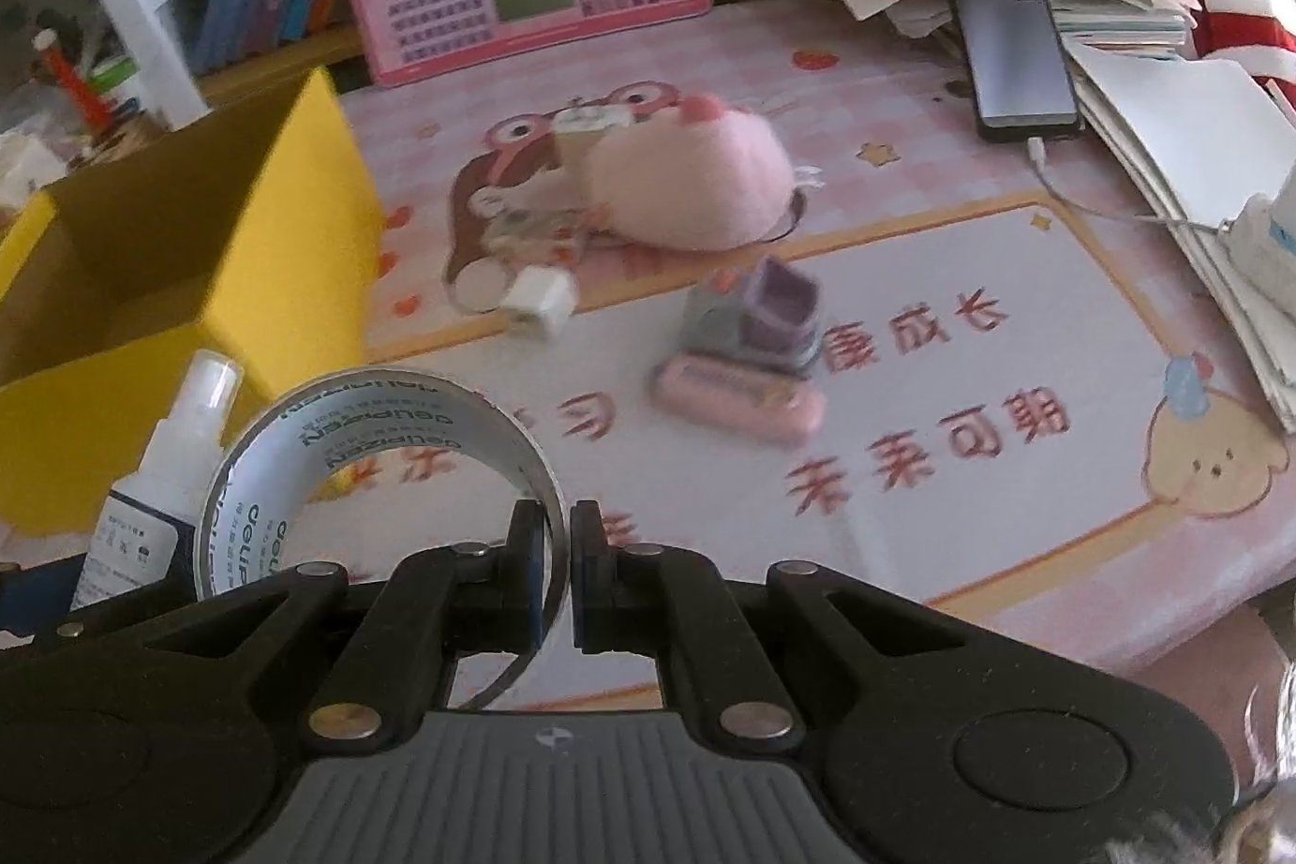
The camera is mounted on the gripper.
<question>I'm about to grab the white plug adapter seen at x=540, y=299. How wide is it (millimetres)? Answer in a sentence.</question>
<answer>From the image, the width of the white plug adapter seen at x=540, y=299 is estimated at 34 millimetres.</answer>
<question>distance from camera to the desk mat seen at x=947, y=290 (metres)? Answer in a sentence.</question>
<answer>The depth of the desk mat seen at x=947, y=290 is 0.306 metres.</answer>
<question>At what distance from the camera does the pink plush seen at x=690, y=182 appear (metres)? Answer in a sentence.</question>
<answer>The distance from the camera to the pink plush seen at x=690, y=182 is 0.313 metres.</answer>
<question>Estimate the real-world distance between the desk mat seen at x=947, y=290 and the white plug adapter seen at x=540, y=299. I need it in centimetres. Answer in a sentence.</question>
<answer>In the real scene, the desk mat seen at x=947, y=290 and the white plug adapter seen at x=540, y=299 are separated by 20.3 centimetres, point to point.</answer>
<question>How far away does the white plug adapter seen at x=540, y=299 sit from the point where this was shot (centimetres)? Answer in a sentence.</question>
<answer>Measured from the camera, the white plug adapter seen at x=540, y=299 is 33.0 centimetres away.</answer>
